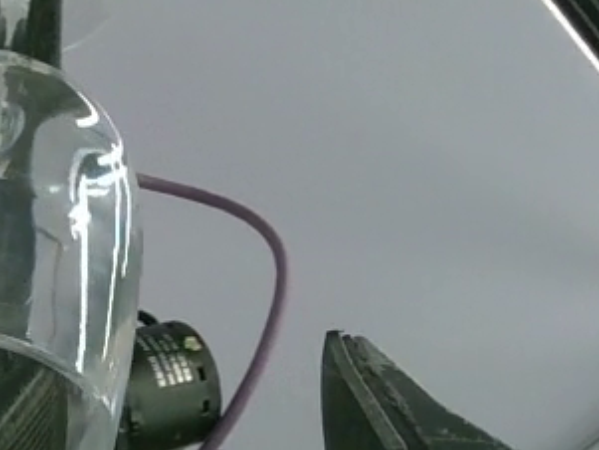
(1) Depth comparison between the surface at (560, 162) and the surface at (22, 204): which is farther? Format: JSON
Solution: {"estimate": "surface at (560, 162)"}
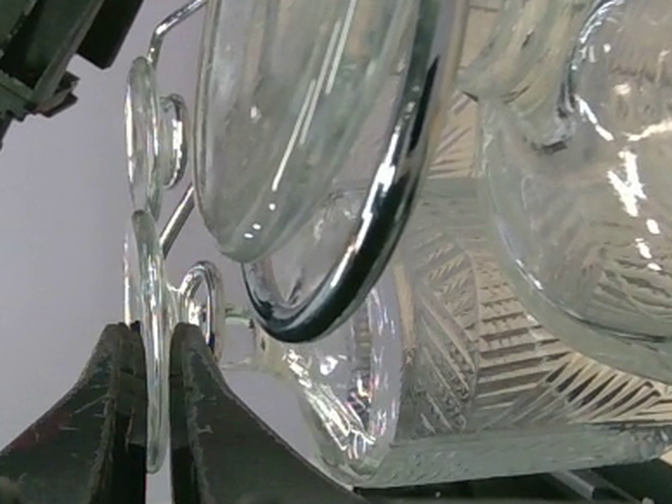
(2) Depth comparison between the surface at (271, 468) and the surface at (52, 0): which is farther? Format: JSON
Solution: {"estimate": "surface at (52, 0)"}
